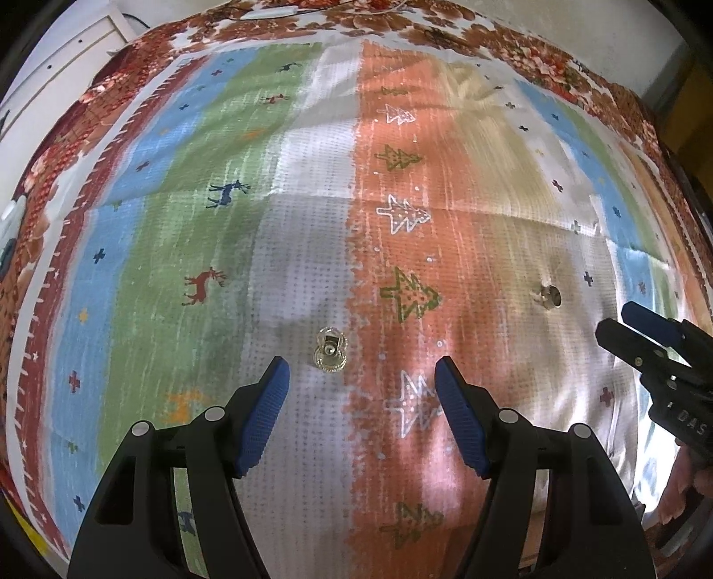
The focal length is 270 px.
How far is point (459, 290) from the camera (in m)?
0.18
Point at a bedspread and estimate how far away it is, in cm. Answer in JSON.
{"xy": [392, 179], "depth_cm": 21.5}
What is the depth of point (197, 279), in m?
0.17
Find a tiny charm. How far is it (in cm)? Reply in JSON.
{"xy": [330, 354], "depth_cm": 15.6}
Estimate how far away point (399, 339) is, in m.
0.17
